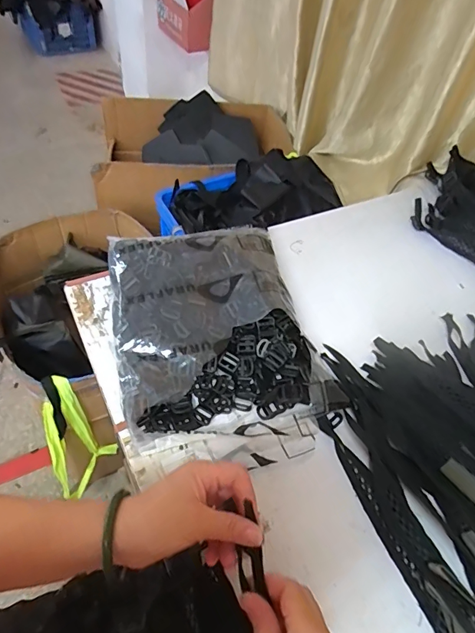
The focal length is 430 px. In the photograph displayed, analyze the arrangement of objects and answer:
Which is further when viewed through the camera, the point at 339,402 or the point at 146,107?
the point at 146,107

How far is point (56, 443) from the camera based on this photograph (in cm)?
87.9

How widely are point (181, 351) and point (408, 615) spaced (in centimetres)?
37.2

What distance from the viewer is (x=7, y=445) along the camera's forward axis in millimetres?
1238

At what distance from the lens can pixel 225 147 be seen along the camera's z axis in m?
1.528

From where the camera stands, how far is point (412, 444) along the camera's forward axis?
515 millimetres

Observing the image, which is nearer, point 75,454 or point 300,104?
point 75,454

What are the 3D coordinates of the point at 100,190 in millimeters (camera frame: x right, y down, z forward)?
(-387, -355, 1212)

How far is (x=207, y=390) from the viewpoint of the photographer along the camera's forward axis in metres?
0.555

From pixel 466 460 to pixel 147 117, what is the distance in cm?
136.1

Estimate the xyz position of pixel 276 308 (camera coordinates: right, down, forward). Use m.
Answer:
(0.054, -0.011, 0.600)

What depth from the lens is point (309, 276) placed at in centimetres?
72.6

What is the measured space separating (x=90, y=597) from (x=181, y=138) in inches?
55.15

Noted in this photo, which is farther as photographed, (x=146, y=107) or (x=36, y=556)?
(x=146, y=107)

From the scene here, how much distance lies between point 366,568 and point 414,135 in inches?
34.66

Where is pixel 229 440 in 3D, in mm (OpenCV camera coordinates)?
(-9, 145, 504)

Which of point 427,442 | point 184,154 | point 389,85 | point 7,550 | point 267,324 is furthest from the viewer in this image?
point 184,154

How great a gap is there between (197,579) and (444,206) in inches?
29.36

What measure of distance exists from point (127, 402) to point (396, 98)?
3.080 feet

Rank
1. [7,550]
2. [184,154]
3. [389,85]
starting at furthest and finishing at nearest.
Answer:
1. [184,154]
2. [389,85]
3. [7,550]

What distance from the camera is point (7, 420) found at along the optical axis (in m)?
1.263

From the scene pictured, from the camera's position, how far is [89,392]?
0.900 metres

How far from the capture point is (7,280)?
1.161m
